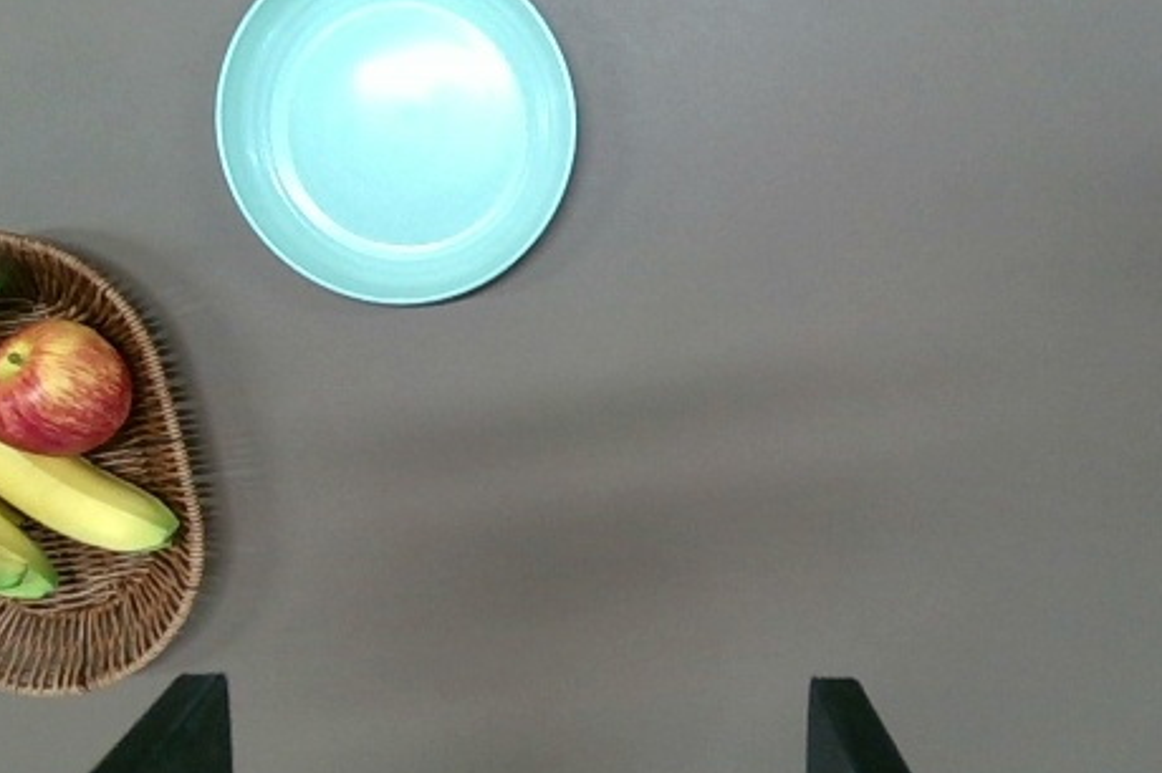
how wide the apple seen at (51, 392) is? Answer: 7.2 centimetres
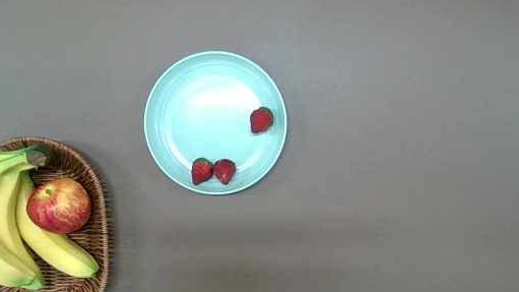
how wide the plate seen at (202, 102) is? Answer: 19.7 centimetres
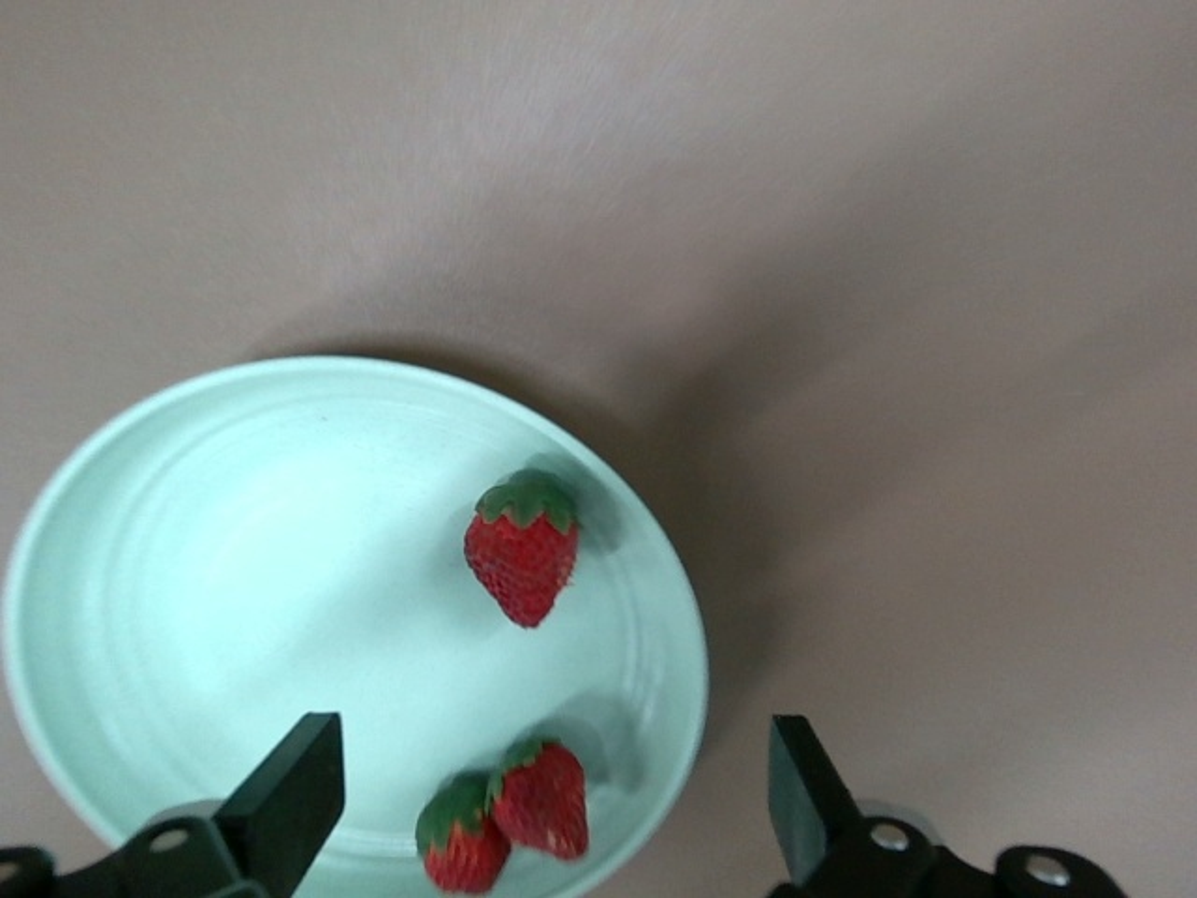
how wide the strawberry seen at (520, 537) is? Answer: 3.2 centimetres
